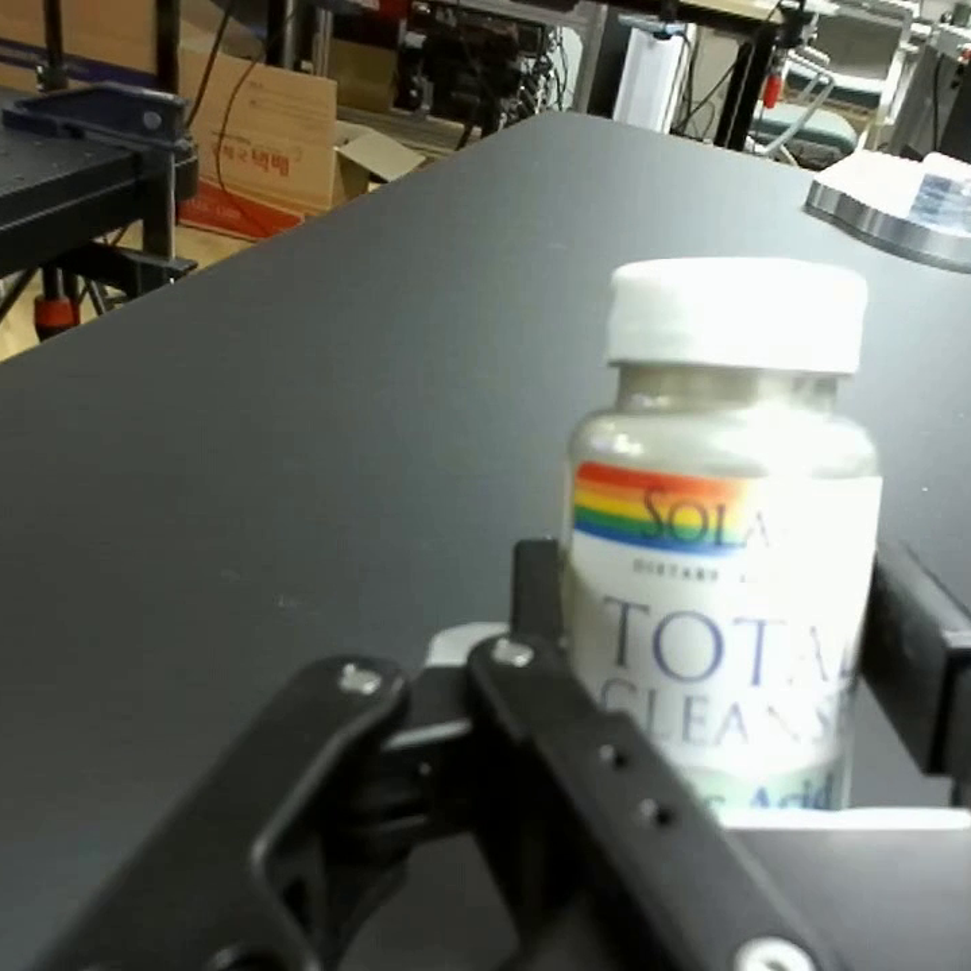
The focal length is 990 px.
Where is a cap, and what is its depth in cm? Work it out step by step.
Position in the image: (731, 312)
Edge pixels: (611, 307), (863, 318)
Size in the image = √((863 − 611)² + (318 − 307)²) = 252 px
Actual size ≈ 3.7 cm
Depth = focal length × actual size ÷ size in the image = 990 × 3.7 ÷ 252 = 14.5 cm
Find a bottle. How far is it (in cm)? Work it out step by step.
Position in the image: (726, 474)
Edge pixels: (566, 523), (875, 540)
Size in the image = √((875 − 566)² + (540 − 523)²) = 309 px
Actual size ≈ 4.6 cm
Depth = focal length × actual size ÷ size in the image = 990 × 4.6 ÷ 309 = 14.7 cm
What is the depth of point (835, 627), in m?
0.144
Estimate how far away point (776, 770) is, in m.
0.142
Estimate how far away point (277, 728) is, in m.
0.107
